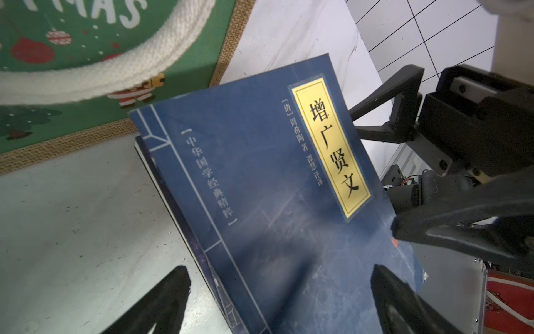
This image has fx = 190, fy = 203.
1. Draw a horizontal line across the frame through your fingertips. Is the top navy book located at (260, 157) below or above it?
The top navy book located at (260, 157) appears above the fingertips in the frame.
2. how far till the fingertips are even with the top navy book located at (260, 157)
The top navy book located at (260, 157): 0.033 m.
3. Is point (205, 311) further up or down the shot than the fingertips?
In the shot, point (205, 311) appears further down.
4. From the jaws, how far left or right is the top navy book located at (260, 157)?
About 0.009 m to the left, I think.
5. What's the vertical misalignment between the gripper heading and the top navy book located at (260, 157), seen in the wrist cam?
Move 0.046 m up.
